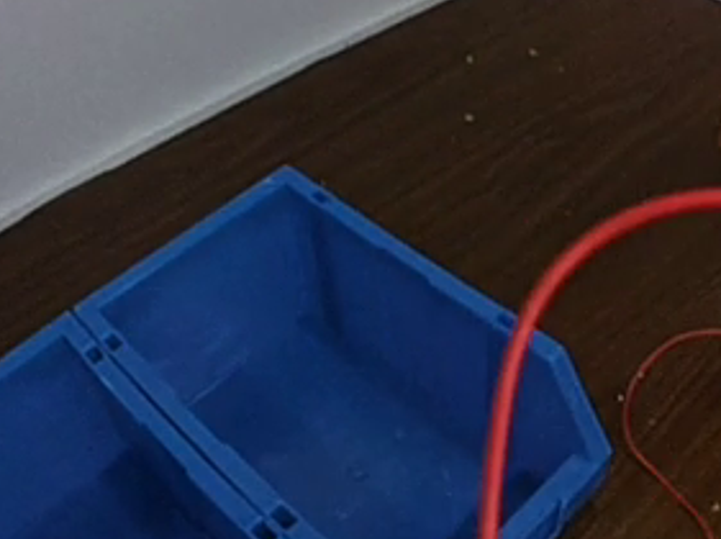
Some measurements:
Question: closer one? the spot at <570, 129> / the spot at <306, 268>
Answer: Closer: the spot at <306, 268>

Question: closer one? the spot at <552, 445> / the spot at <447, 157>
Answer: Closer: the spot at <552, 445>

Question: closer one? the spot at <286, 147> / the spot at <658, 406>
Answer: Closer: the spot at <658, 406>

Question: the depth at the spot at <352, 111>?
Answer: Estimated at 28.4 inches.

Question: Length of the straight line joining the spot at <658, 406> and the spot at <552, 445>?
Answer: Estimated: 3.9 inches.

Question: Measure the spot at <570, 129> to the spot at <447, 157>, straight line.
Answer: About 4.1 inches apart.

